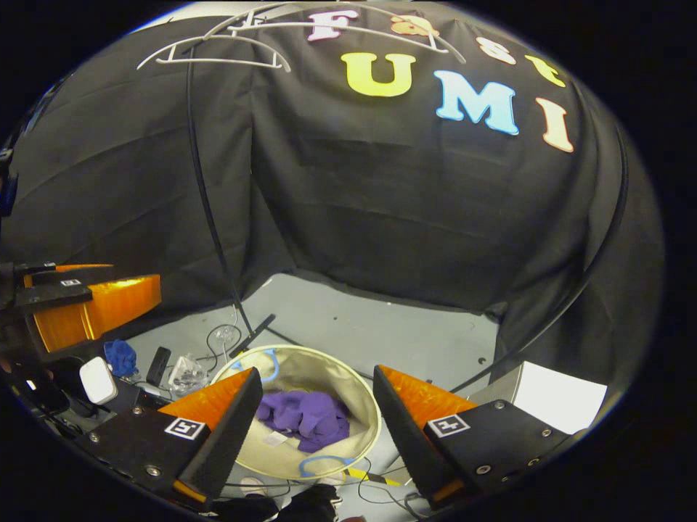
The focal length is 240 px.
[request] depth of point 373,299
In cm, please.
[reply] It's 115.2 centimeters away.
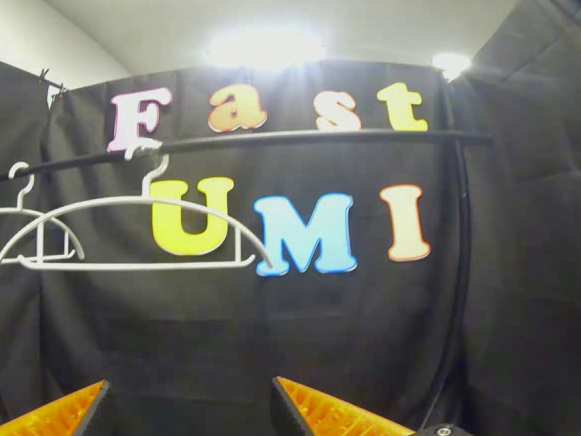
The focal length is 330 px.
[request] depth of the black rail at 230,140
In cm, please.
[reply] It's 38.9 centimeters away.
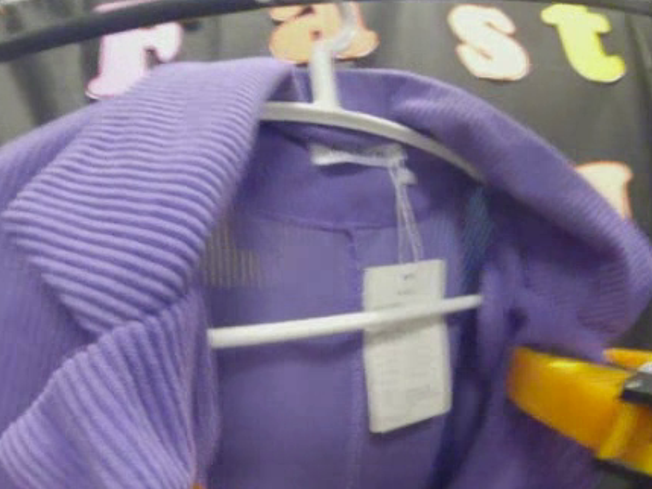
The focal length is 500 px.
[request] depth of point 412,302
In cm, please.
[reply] It's 22.9 centimeters away.
